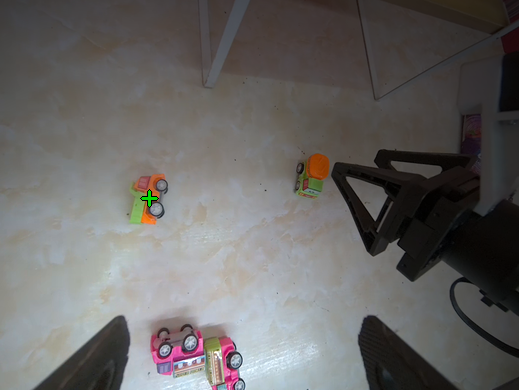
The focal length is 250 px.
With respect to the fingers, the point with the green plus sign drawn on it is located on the left.
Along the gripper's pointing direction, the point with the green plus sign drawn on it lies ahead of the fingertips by 14.7 cm.
